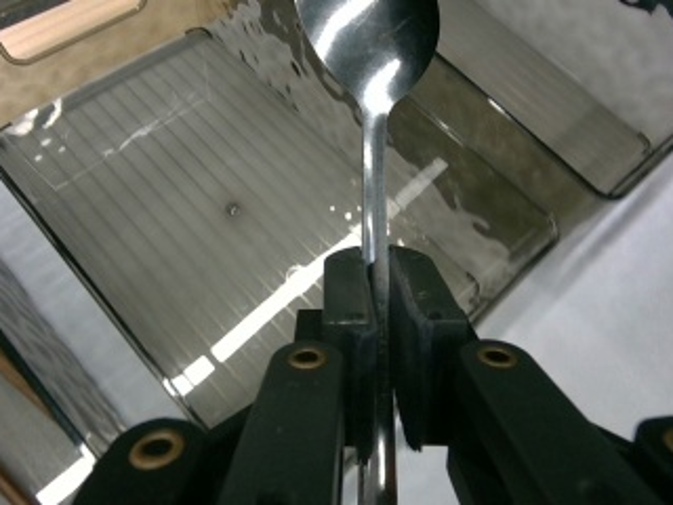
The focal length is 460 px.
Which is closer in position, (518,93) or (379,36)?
(379,36)

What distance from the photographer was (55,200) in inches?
9.75

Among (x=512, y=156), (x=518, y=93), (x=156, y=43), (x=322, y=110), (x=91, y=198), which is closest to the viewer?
(x=512, y=156)

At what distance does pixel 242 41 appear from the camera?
293 mm

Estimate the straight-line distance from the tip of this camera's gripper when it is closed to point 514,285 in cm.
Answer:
8.5

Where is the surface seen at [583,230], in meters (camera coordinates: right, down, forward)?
(0.153, -0.014, 0.281)

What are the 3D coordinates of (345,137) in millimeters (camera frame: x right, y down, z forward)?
(6, -70, 281)

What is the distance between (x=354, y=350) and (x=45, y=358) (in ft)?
0.493

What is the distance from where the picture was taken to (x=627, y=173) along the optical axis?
29.5 centimetres

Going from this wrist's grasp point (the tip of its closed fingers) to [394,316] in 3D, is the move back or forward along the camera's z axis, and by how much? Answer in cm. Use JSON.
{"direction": "back", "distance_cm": 2.7}

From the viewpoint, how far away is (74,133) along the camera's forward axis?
0.876 ft

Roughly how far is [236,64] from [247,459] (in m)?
0.299

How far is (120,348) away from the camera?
0.222 meters

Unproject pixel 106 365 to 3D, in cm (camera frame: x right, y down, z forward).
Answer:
(-11.0, 5.4, 21.8)

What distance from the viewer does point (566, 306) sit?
25.8 centimetres

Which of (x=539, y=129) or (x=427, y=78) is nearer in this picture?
(x=427, y=78)

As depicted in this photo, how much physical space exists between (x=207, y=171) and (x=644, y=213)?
0.902ft

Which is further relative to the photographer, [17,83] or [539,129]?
[539,129]

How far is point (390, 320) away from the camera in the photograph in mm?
89

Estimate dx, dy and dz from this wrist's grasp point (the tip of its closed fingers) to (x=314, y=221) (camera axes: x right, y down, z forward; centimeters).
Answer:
(-2.2, -2.5, 14.7)

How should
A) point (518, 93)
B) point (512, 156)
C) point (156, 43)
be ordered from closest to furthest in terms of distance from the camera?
point (512, 156)
point (156, 43)
point (518, 93)

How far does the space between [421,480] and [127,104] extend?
10.58 inches

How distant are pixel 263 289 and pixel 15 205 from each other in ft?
0.468

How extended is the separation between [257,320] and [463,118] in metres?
0.145

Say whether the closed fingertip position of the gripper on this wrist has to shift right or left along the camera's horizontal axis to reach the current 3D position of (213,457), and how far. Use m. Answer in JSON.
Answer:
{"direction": "left", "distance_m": 0.025}

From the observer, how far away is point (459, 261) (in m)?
0.256

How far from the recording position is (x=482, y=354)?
0.069 m
